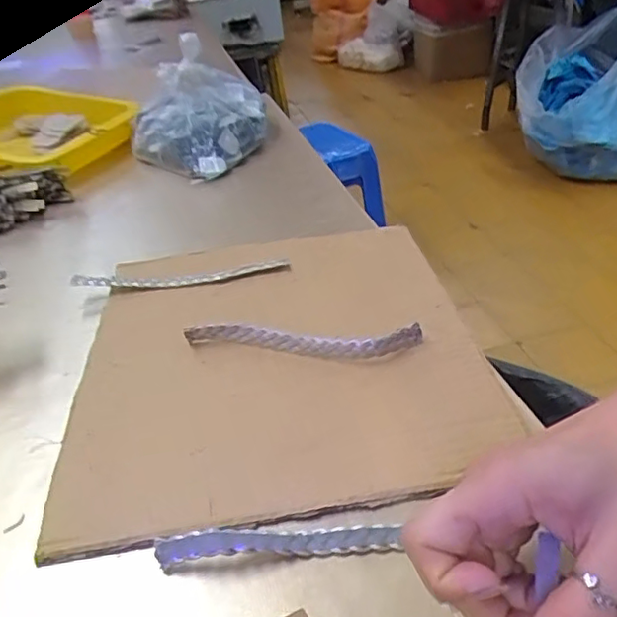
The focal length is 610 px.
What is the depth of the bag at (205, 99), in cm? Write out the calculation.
Edges: (195, 33), (140, 161)
Physical size ~ 16.9 cm
Size in the image = sqrt((195 - 140)**2 + (161 - 33)**2) = 139 px
Depth = focal length * physical size / size in the image = 610 * 16.9 / 139 = 74.2 cm
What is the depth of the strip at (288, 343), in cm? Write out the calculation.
Edges: (187, 340), (422, 340)
Physical size ~ 15.8 cm
Size in the image = 422 - 187 = 235 px
Depth = focal length * physical size / size in the image = 610 * 15.8 / 235 = 41.0 cm
